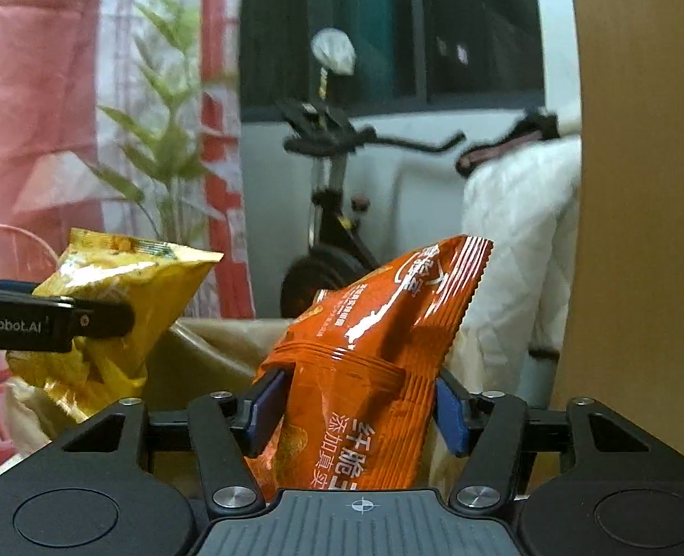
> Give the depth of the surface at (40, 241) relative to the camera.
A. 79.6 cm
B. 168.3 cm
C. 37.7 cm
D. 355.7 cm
A
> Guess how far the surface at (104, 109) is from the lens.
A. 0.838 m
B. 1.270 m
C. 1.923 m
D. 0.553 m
A
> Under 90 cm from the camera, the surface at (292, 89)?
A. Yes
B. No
B
